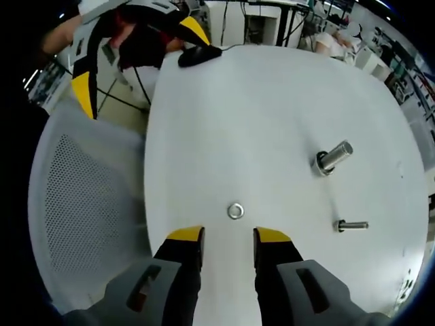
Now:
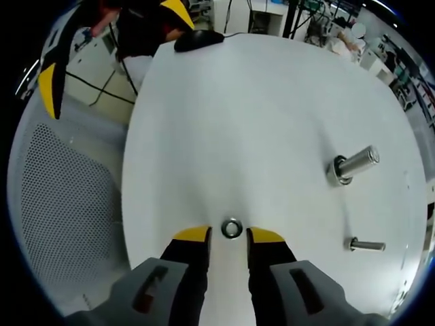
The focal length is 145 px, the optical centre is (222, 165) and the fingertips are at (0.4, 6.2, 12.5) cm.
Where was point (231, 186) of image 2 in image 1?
[231, 183]
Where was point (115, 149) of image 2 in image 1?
[133, 156]
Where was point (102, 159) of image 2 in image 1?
[121, 166]
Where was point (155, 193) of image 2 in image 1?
[170, 192]
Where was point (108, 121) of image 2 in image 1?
[126, 132]
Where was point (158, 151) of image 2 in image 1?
[173, 156]
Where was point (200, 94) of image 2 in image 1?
[204, 108]
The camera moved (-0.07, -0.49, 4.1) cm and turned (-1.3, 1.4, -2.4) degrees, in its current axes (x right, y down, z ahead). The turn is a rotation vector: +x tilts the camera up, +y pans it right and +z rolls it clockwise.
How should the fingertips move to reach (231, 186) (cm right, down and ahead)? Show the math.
Match in image 1: (231, 183)
Lens distortion: small
Corrected for the turn = (231, 183) rotated by (1.3, -1.4, 2.4) degrees = (227, 180)
Parallax in y = 180 - 186 = -6 px, too small to triangulate
Estimated depth ~ 13.4 cm
Right of the camera = (x - centre x) * depth / focal length = (231 - 222) * 13.4 / 145 = 0.8 cm
Down from the camera = (y - centre y) * depth / focal length = (186 - 165) * 13.4 / 145 = 1.9 cm
From the fingertips = (right, down, depth) - fingertips = (0.8, 1.9, 13.4) - (0.4, 6.2, 12.5) = (0.4, -4.3, 0.9) cm
Between the fingers? no
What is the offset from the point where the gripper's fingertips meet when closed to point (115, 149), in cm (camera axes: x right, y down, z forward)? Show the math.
Match in image 1: (133, 156)
Lens distortion: too large to triangulate
Estimated depth ~ 15.0 cm
Right of the camera ~ -14.1 cm
Down from the camera ~ -2.2 cm
From the fingertips = (right, down, depth) - fingertips = (-14.1, -2.2, 15.0) - (0.4, 6.2, 12.5) = (-14.5, -8.4, 2.5) cm
Between the fingers? no
